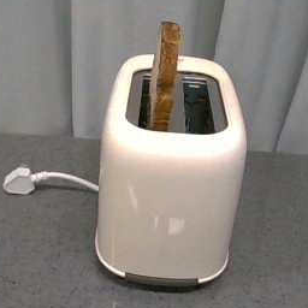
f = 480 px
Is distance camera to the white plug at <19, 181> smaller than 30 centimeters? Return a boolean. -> False
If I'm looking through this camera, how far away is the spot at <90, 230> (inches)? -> 21.5 inches, roughly.
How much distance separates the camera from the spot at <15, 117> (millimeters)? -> The camera is 737 millimeters from the spot at <15, 117>.
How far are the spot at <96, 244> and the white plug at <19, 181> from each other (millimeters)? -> Approximately 163 millimeters.
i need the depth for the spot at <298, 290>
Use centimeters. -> I'd estimate 48.8 centimeters.
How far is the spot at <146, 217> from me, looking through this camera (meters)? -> Somewhere near 0.426 meters.
